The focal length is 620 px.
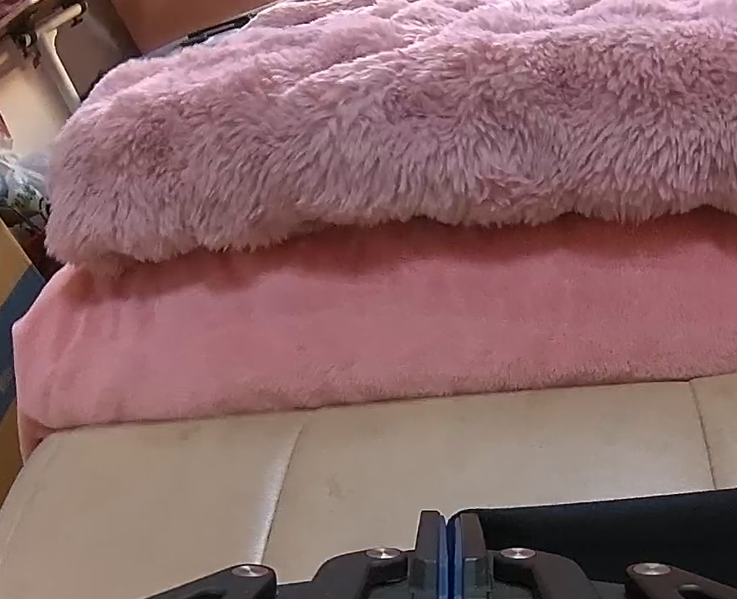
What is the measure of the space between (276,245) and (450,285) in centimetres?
11.0

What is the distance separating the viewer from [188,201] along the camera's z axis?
35.0cm

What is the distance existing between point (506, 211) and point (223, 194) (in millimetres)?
157

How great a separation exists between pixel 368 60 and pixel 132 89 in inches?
6.42

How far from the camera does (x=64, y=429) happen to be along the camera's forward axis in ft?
1.295

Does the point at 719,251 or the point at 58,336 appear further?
the point at 58,336

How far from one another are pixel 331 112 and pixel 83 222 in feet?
0.628

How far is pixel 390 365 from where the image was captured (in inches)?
12.52

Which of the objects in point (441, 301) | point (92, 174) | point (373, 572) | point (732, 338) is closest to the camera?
point (373, 572)

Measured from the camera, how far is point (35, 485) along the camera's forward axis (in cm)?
35.9

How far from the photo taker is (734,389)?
9.69 inches

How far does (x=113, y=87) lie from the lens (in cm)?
40.1

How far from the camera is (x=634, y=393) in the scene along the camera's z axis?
265 mm

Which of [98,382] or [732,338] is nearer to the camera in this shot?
[732,338]

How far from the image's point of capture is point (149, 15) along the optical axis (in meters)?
1.578

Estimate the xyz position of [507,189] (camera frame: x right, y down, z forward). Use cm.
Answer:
(6.8, -5.6, 29.9)

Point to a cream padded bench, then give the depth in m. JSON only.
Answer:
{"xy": [371, 465], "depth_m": 0.285}

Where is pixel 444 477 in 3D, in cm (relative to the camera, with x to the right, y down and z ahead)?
(3.3, 7.9, 26.5)

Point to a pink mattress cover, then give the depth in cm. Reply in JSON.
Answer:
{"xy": [495, 316], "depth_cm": 30.7}
